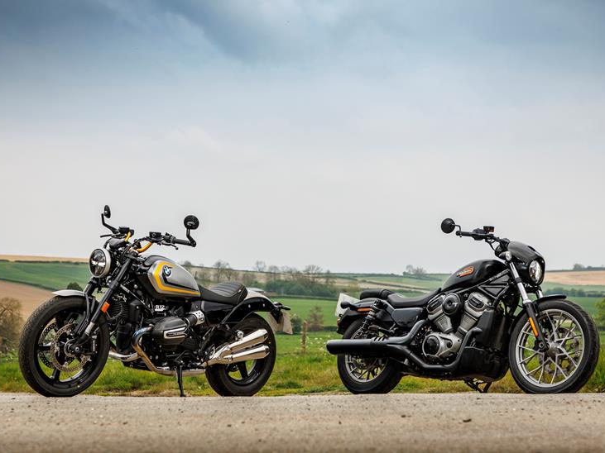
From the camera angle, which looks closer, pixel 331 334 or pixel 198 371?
pixel 198 371

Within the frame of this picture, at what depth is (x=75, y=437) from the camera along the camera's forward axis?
19.0 ft

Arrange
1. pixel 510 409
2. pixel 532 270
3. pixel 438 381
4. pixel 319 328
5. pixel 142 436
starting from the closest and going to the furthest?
pixel 142 436 < pixel 510 409 < pixel 532 270 < pixel 438 381 < pixel 319 328

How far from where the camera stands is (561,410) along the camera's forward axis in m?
6.93

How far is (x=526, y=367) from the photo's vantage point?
864cm

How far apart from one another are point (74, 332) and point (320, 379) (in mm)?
9212

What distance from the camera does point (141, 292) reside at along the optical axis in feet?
29.9

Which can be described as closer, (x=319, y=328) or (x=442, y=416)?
(x=442, y=416)

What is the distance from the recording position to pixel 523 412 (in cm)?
677

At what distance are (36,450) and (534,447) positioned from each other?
3.46 meters

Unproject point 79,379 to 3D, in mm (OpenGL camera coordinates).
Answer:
(-2444, -1670, -8504)

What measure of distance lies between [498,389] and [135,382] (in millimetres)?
8266

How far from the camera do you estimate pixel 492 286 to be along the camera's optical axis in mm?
8818

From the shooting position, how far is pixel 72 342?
8.34m

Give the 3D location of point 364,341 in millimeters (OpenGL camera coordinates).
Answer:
(747, -1390, -9340)

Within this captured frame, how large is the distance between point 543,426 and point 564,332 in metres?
2.38

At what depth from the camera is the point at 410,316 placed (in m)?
9.37

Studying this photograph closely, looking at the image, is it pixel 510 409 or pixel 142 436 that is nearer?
pixel 142 436

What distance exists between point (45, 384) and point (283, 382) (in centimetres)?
889

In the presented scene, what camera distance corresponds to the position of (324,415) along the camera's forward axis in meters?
6.80

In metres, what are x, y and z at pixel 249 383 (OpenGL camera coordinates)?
(-0.68, -2.00, -9.90)

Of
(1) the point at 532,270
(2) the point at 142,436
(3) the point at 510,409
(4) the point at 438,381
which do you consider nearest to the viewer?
(2) the point at 142,436

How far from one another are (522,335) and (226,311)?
3569 mm
